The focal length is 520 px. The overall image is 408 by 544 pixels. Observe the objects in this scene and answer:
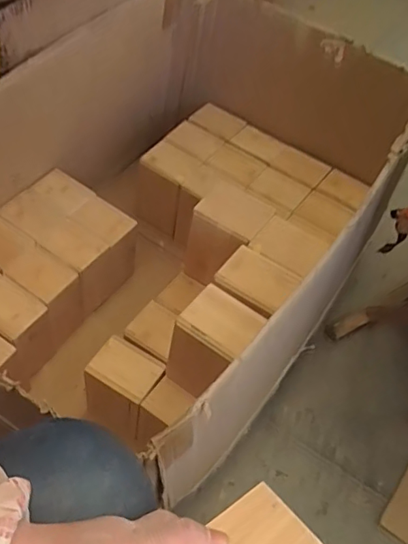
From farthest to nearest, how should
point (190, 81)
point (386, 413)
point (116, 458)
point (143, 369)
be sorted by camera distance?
point (190, 81)
point (386, 413)
point (143, 369)
point (116, 458)

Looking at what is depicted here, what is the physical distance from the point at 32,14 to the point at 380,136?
2.197 ft

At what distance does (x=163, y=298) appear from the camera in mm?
875

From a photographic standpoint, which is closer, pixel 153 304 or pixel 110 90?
pixel 153 304

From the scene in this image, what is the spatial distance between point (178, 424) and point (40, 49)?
653 mm

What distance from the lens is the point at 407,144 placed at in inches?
34.05

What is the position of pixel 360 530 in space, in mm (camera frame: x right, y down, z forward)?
(254, 417, 809)

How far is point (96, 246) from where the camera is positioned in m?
0.898

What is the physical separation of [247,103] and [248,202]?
20.42 inches

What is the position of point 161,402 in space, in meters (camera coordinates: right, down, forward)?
(-0.064, 0.198, 0.761)

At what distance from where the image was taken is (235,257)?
28.89 inches

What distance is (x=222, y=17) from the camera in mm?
1089

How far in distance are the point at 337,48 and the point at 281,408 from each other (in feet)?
2.104

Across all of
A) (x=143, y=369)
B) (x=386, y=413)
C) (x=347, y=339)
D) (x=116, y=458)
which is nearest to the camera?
(x=116, y=458)

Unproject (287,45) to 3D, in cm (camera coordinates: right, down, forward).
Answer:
(15.6, -43.2, 113.5)

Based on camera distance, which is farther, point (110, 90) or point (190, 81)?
point (190, 81)

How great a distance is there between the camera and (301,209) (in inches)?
40.60

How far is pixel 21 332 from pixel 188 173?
468mm

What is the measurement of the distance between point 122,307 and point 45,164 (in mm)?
302

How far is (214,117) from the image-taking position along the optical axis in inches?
47.92

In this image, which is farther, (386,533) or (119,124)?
(119,124)

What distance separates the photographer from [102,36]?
0.976 meters

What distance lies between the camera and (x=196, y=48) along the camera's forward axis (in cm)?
114.3
